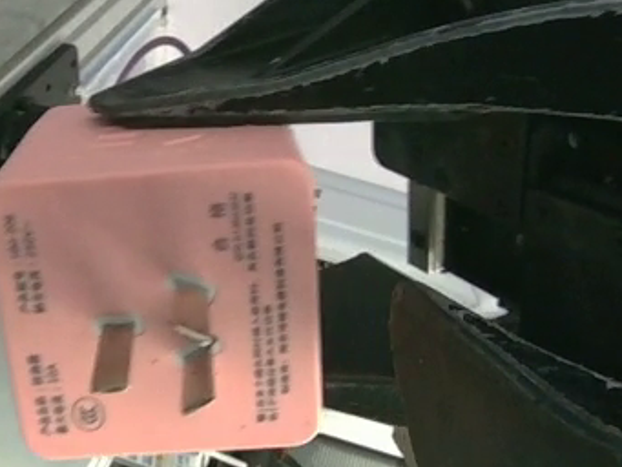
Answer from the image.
Q1. How far away does point (x=309, y=358) sit from the point where this was shot? Round it. Write numbers in words.
A1. Fifteen centimetres.

Q2. Estimate the camera's range to point (x=84, y=435). Round it. Write numbers in words.
A2. Fifteen centimetres.

Q3. Camera-to-point (x=420, y=234) range? Round it. Write numbers in words.
A3. Twenty-three centimetres.

Q4. Point (x=497, y=130) — depth? Round it. Write numbers in words.
A4. Nineteen centimetres.

Q5. the camera and point (x=385, y=84) less than 6 centimetres apart? Yes or no?
A5. No.

